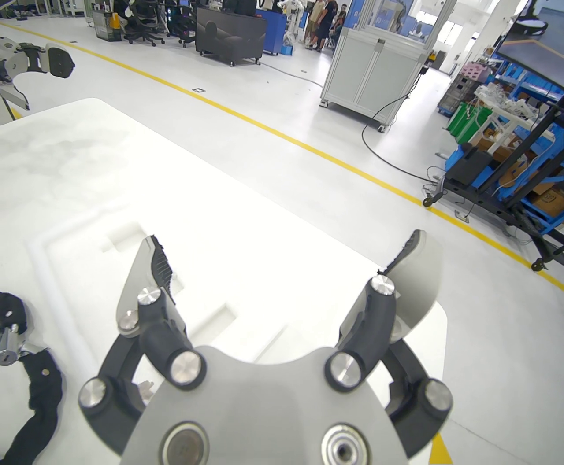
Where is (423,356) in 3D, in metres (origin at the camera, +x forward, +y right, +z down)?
(0.291, 0.221, 0.188)

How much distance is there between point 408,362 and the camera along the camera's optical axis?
7.8 centimetres

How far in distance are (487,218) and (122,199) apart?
2633mm

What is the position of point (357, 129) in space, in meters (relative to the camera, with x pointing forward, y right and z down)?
(2.477, 1.020, -1.166)

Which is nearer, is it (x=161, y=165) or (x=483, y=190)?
(x=161, y=165)

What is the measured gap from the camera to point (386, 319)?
0.239 feet

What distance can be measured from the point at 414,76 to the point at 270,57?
333.2 centimetres

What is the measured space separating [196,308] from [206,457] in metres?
0.24

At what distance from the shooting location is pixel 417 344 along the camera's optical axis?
0.987 feet

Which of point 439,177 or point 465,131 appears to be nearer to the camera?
point 439,177

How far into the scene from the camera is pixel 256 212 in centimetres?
40.9

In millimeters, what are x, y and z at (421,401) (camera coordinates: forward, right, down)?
(62, 47, 55)

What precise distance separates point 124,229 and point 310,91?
3.60 meters

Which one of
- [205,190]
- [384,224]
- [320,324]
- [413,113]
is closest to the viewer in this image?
[320,324]

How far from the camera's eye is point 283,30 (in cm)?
404.4

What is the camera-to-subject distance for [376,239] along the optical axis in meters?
1.32

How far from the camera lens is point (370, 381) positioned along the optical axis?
0.836 feet

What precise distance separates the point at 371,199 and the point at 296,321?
1517 millimetres

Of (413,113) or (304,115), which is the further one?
(413,113)

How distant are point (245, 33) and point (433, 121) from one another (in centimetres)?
348.7

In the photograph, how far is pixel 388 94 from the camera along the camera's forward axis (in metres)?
2.32

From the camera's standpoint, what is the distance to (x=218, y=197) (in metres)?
0.42

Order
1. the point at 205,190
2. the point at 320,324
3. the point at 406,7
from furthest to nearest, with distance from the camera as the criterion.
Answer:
the point at 406,7 → the point at 205,190 → the point at 320,324
